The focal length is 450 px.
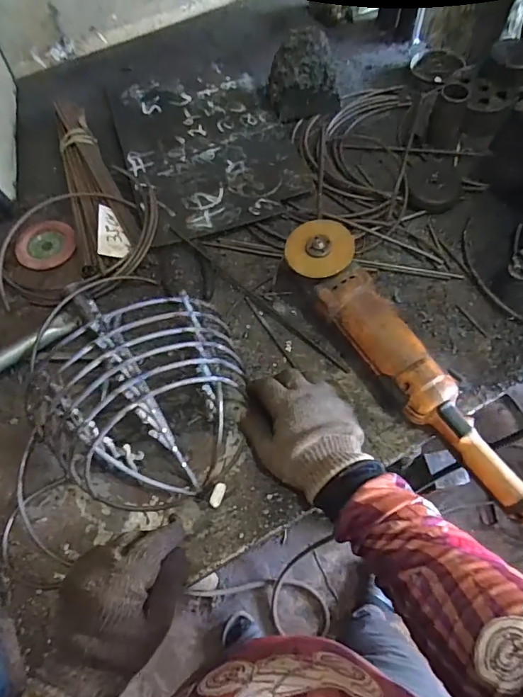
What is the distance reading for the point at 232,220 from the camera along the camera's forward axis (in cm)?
63.3

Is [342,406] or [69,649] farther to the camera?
[342,406]

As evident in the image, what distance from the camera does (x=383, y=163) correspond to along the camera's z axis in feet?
2.234

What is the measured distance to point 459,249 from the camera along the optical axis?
1.985 ft

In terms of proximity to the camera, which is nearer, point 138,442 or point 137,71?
point 138,442

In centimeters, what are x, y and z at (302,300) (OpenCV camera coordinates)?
(5.4, -6.3, 58.4)

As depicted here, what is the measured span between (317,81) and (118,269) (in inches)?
16.52

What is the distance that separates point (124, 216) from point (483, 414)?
1.186m

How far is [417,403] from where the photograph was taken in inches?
17.77

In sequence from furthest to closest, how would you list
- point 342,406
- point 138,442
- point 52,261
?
1. point 52,261
2. point 138,442
3. point 342,406

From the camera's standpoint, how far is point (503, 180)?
60.8cm

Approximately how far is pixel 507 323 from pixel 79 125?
681mm

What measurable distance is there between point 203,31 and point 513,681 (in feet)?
3.291

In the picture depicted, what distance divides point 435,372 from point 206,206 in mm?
392

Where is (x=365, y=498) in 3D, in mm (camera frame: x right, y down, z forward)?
(90, 129, 385)

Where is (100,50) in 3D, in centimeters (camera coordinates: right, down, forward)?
(-30.9, -57.3, 85.8)

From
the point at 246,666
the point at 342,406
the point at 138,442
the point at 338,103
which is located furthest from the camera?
the point at 338,103

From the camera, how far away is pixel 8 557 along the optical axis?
17.35 inches

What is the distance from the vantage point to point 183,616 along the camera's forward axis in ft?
3.828

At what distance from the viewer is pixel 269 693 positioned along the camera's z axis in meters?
0.288

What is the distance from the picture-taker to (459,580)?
12.17 inches

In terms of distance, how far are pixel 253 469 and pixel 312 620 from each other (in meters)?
0.898

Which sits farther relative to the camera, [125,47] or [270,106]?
[125,47]
